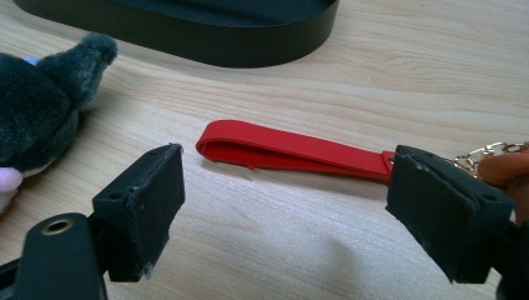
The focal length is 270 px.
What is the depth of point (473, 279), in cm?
6.7
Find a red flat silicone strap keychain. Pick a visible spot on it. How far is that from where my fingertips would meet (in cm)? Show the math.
Where the fingertips would meet: at (285, 165), depth ≈ 11.2 cm
Red flat silicone strap keychain: at (293, 151), depth ≈ 12.5 cm
Ahead = object depth − fingertip depth = 12.5 − 11.2 = 1.3 cm
Right of the fingertips ≈ 0.5 cm
Down from the fingertips ≈ -0.6 cm
Distance = √(ahead² + right² + down²) = √(1.3² + 0.5² + (-0.6)²) = 1.5 cm
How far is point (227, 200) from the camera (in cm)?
12.9
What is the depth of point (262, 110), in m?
0.164
